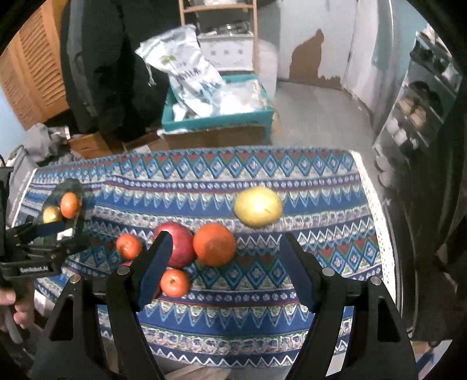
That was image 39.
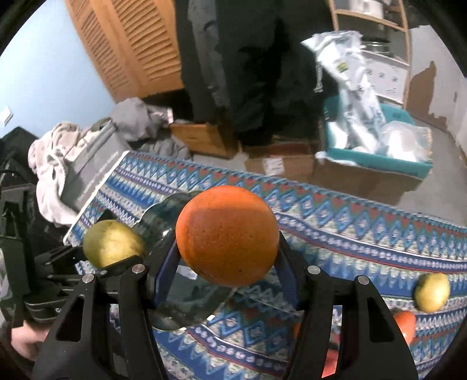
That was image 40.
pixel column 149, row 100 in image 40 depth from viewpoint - 88.8 centimetres
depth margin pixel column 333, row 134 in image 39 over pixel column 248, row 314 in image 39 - 74.6 centimetres
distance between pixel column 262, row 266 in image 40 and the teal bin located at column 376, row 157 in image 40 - 42.8 centimetres
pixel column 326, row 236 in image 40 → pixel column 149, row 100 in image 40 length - 105.6 centimetres
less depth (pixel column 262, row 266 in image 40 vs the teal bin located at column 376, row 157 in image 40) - pixel column 262, row 266 in image 40
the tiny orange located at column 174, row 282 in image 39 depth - 22.3 centimetres
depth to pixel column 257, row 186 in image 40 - 33.2 centimetres
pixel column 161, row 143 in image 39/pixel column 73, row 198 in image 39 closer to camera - pixel column 73, row 198 in image 39
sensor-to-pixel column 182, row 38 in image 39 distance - 44.3 centimetres
